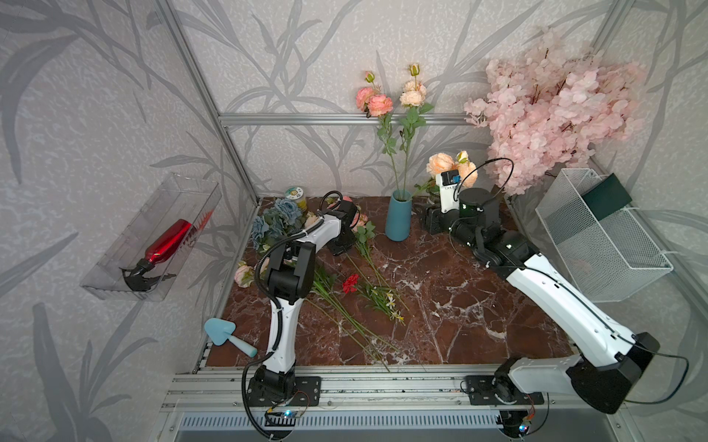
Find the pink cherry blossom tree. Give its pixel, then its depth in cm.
(544, 106), 74.2 cm
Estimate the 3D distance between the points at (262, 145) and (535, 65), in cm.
95.6
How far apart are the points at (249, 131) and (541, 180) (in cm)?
107.0
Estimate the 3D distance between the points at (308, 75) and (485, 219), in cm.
72.6
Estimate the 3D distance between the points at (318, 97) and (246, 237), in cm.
62.8
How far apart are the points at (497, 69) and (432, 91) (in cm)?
21.1
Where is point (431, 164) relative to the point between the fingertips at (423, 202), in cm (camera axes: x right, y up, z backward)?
3.1, 10.8, -3.8
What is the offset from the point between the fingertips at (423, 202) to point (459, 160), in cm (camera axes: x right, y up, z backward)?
8.2, 10.1, 4.1
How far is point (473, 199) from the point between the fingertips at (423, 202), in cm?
21.1
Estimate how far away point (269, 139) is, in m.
1.04
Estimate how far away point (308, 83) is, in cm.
88.8
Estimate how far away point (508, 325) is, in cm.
87.2
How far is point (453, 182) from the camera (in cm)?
58.8
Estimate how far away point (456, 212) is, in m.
0.60
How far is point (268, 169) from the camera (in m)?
1.15
